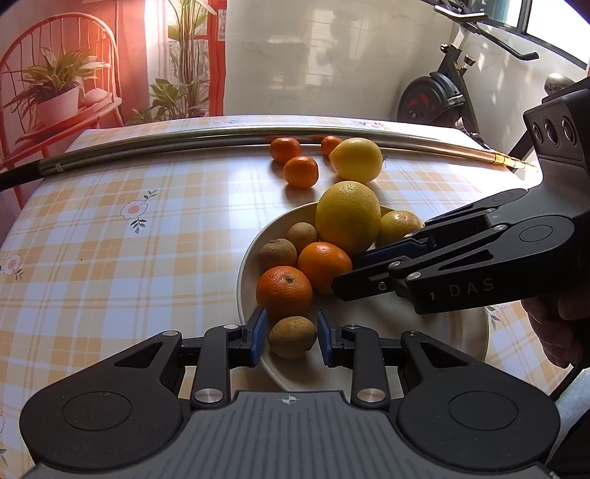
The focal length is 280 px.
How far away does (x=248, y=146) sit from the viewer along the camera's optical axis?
0.362 metres

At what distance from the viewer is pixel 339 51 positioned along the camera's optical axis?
115.5 cm

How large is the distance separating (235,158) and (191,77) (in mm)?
808

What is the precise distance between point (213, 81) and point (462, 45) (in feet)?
3.723

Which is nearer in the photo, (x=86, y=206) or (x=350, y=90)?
(x=86, y=206)

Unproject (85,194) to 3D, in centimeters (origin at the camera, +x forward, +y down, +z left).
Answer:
(26.6, -6.6, 25.1)

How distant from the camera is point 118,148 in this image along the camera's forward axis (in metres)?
0.308

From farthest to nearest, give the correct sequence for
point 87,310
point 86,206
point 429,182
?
point 429,182 > point 86,206 > point 87,310

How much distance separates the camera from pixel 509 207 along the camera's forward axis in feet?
0.421

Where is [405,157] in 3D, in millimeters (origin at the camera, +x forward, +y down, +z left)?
(398, -146, -184)

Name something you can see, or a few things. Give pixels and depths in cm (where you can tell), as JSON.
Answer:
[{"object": "large yellow citrus", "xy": [349, 215], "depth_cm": 20.1}, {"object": "cream plate", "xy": [435, 331]}, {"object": "long metal pole", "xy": [221, 136], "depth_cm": 34.0}]

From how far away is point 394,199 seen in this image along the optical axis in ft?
1.022

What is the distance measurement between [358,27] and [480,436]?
159.4 cm

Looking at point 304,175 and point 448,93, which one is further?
point 448,93

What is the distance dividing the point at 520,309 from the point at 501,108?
130.3 centimetres

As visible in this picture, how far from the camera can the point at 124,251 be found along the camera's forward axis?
217 mm

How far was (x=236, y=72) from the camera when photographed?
44.89 inches

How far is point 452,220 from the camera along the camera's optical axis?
16.7cm
